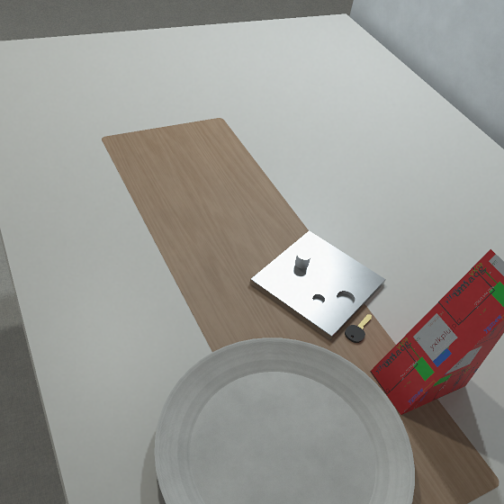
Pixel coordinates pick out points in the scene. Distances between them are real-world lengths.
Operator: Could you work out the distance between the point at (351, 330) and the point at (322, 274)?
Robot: 8.9 cm
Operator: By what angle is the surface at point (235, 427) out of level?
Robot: 0°
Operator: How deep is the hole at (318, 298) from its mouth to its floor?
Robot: 0.6 cm
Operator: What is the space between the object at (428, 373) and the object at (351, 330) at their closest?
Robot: 3.9 cm
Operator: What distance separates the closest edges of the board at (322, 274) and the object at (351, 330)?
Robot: 0.5 cm
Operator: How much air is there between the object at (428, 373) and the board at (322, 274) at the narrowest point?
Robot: 5.8 cm
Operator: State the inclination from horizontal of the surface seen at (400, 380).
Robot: 61°
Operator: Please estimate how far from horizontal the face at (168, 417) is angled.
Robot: 29°
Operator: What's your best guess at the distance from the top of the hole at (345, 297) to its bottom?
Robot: 0.6 cm
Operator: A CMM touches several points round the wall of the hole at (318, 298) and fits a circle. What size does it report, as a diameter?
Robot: 1.6 cm
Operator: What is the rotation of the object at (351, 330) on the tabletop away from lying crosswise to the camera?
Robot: 52°
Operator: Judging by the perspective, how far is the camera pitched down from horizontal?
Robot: 45°
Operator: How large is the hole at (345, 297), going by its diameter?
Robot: 2.4 cm
